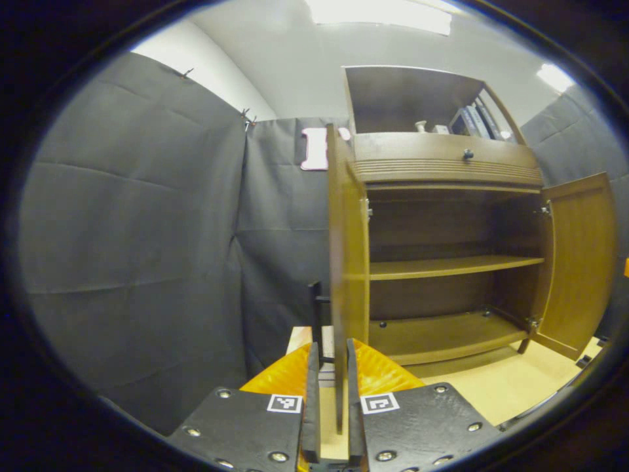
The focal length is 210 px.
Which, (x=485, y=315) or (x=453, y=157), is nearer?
(x=453, y=157)

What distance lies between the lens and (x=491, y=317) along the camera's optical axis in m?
0.571

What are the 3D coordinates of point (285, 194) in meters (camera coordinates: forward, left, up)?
(1.162, 0.167, 0.267)

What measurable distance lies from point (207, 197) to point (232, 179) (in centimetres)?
25.1

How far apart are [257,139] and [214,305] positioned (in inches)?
45.80

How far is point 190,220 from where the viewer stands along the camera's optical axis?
2.624ft

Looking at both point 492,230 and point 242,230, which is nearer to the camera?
point 492,230

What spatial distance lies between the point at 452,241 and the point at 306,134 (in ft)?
3.696

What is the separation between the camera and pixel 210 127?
938mm

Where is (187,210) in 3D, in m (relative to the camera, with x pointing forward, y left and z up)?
(0.784, 0.551, 0.123)

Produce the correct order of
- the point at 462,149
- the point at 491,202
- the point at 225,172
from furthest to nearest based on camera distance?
1. the point at 225,172
2. the point at 491,202
3. the point at 462,149

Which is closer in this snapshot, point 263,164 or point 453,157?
point 453,157

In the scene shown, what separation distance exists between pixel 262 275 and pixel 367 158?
862 mm

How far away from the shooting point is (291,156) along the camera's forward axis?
1.215m

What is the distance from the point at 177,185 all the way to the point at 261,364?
46.67 inches

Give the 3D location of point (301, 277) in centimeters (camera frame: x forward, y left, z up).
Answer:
(109.5, 6.9, -25.1)

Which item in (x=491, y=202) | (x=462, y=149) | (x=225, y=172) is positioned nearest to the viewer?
(x=462, y=149)

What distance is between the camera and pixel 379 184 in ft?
1.569

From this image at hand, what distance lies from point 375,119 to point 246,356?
1.562m

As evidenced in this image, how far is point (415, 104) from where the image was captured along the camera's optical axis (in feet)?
2.349

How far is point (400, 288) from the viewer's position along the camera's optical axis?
2.604 feet

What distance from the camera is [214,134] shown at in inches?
38.15

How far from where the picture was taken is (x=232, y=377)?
765mm
